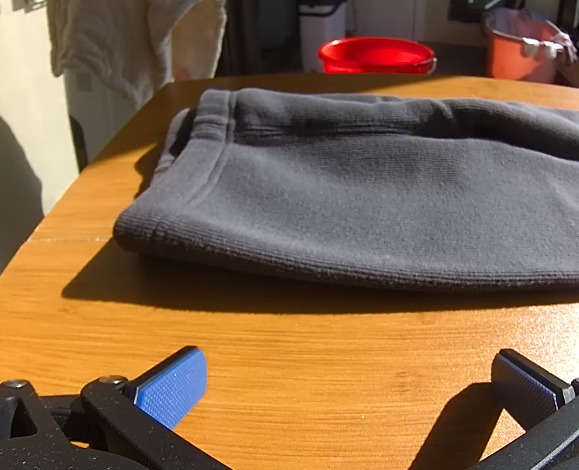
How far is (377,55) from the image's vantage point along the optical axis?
4.479 feet

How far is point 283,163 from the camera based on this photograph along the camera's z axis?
260mm

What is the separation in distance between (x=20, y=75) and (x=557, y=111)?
689mm

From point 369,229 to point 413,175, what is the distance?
2.13 inches

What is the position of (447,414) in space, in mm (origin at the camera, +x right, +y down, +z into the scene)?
(53, 62, 137)

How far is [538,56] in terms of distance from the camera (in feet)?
5.418

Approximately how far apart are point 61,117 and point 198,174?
57.6 centimetres

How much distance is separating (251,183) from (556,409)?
0.192 m

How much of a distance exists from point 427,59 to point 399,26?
4.501 feet

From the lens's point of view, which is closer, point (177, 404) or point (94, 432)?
point (94, 432)

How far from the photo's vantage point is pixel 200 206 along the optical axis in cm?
21.8

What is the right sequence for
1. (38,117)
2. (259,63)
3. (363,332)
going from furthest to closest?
(259,63) → (38,117) → (363,332)

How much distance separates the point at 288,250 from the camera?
0.611 feet

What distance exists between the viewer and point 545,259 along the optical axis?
0.596ft

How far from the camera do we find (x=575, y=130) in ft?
0.843

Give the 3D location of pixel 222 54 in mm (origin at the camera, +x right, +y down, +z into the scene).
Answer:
(-296, -758, 1755)

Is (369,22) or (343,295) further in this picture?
(369,22)

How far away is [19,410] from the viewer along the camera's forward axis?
0.082 meters

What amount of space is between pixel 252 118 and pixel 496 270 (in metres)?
0.176

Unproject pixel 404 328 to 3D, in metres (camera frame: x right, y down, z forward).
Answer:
(0.045, 0.037, 0.169)

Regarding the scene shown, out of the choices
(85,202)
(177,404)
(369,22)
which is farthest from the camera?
(369,22)

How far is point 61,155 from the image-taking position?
0.684 meters

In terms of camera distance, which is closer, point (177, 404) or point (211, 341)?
point (177, 404)
